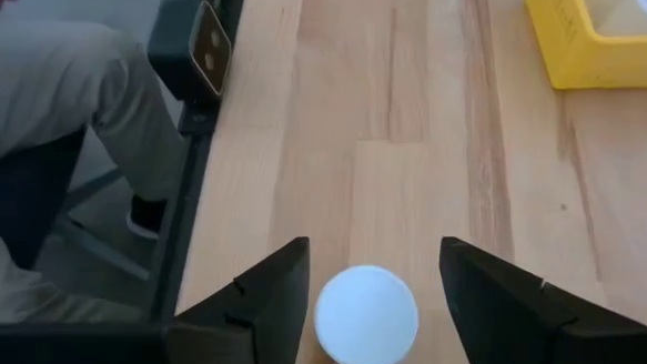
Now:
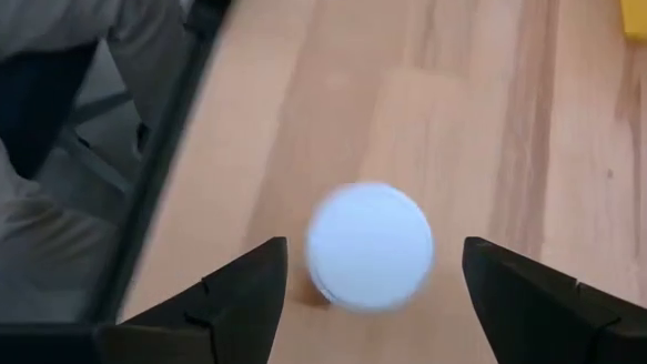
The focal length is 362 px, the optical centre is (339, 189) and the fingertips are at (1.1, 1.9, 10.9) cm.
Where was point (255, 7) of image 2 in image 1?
[243, 105]
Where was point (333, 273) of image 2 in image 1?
[336, 344]
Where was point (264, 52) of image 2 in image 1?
[254, 143]
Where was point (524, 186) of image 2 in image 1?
[493, 230]
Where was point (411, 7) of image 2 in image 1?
[372, 89]
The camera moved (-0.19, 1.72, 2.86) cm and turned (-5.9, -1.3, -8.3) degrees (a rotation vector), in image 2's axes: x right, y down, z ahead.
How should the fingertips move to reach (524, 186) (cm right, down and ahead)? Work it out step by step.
Same point in image 1: (493, 230)
Lens distortion: small
Corrected for the turn = (493, 230) rotated by (5.9, 1.3, 8.3) degrees = (496, 215)
Shift in y = 215 - 186 = 29 px
Pixels from centre = 215 - 189 = 26 px
Depth = (focal length × move down - pixels from centre × move ahead) / shift = (362 × 1.72 - 26 × 2.86) / 29 = (622.64 - 74.36) / 29 = 548.28 / 29 = 18.9 cm
Right of the camera ≈ 9.8 cm
Down from the camera ≈ -0.1 cm
Offset = (right, down, depth) - fingertips = (9.8, -0.1, 18.9) - (1.1, 1.9, 10.9) = (8.7, -2.0, 8.0) cm
Would closing now pinch that exact spot? no
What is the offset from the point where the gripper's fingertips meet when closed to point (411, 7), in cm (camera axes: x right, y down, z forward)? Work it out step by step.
Same point in image 1: (372, 89)
Lens distortion: small
Corrected for the turn = (372, 89) rotated by (5.9, 1.3, 8.3) degrees = (399, 54)
Shift in y = 54 - 7 = 47 px
Pixels from centre = 54 - 189 = -135 px
Depth = (focal length × move down - pixels from centre × move ahead) / shift = (362 × 1.72 - (-135) × 2.86) / 47 = (622.64 - (-386.1)) / 47 = 1008.74 / 47 = 21.5 cm
Right of the camera = (x - centre x) × depth / focal length = (411 - 339) × 21.5 / 362 = 4.3 cm
Down from the camera = (y - centre y) × depth / focal length = (7 - 189) × 21.5 / 362 = -10.8 cm
Offset = (right, down, depth) - fingertips = (4.3, -10.8, 21.5) - (1.1, 1.9, 10.9) = (3.2, -12.7, 10.6) cm
Would closing now pinch that exact spot? no
